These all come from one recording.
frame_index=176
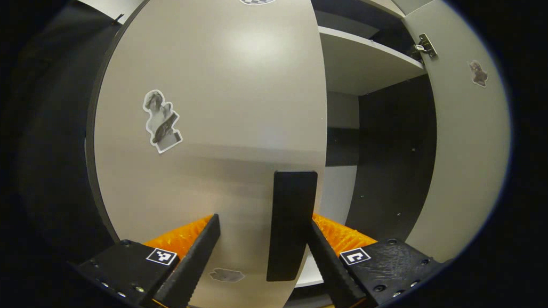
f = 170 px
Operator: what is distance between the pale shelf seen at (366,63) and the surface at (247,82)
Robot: 8.7 in
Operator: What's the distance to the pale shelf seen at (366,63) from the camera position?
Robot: 8.3 in
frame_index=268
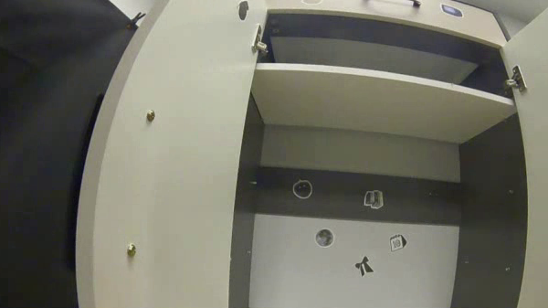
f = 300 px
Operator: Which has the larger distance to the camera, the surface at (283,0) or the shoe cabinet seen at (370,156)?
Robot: the shoe cabinet seen at (370,156)
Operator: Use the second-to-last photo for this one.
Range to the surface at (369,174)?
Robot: 16.0 in
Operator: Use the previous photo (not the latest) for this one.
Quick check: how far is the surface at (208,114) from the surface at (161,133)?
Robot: 1.8 in
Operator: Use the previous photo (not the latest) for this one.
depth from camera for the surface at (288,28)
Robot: 4.8 in
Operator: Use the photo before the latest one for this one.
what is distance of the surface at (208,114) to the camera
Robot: 4.8 in
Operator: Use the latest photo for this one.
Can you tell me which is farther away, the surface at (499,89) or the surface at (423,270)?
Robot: the surface at (423,270)
